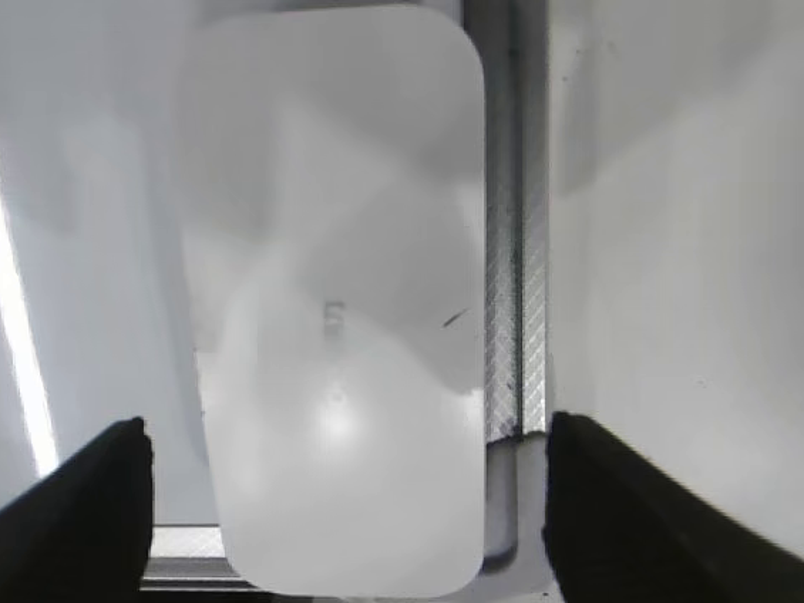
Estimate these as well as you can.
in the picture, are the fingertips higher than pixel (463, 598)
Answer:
yes
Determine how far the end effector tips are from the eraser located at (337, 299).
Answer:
around 1.5 inches
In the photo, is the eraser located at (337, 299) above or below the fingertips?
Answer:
above
